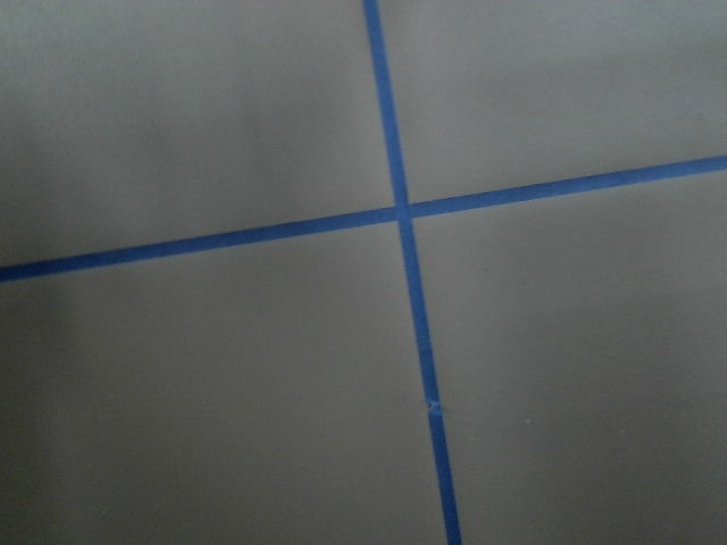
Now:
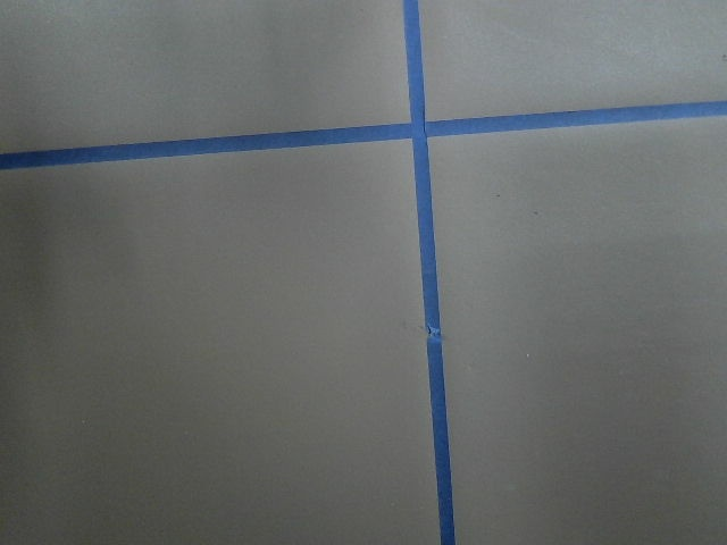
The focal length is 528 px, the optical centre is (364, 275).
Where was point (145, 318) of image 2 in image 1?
[154, 413]
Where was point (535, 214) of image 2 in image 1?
[523, 283]
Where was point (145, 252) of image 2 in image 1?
[149, 350]
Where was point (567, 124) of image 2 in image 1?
[547, 195]
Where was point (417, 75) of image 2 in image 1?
[398, 160]
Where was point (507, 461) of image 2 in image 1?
[515, 526]
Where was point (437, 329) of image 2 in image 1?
[437, 402]
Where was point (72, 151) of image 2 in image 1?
[72, 259]
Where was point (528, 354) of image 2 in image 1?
[528, 420]
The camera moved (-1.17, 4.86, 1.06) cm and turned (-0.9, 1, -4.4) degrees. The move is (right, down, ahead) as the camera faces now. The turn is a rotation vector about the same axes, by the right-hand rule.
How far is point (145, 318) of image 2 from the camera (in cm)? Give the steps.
Same point in image 1: (154, 413)
Lens distortion: small
With the camera's turn undone = (154, 413) rotated by (0.9, -1, 4.4) degrees = (134, 388)
Shift in y = 388 - 318 = 70 px
Pixels from centre = 388 - 275 = 113 px
Depth = (focal length * move down - pixels from centre * move ahead) / shift = (528 * 4.86 - 113 * 1.06) / 70 = (2566.08 - 119.78) / 70 = 2446.3 / 70 = 34.9 cm
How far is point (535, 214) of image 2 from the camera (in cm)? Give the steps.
Same point in image 1: (523, 283)
Lens distortion: small
With the camera's turn undone = (523, 283) rotated by (0.9, -1, 4.4) degrees = (512, 286)
Shift in y = 286 - 214 = 72 px
Pixels from centre = 286 - 275 = 11 px
Depth = (focal length * move down - pixels from centre * move ahead) / shift = (528 * 4.86 - 11 * 1.06) / 72 = (2566.08 - 11.66) / 72 = 2554.42 / 72 = 35.5 cm
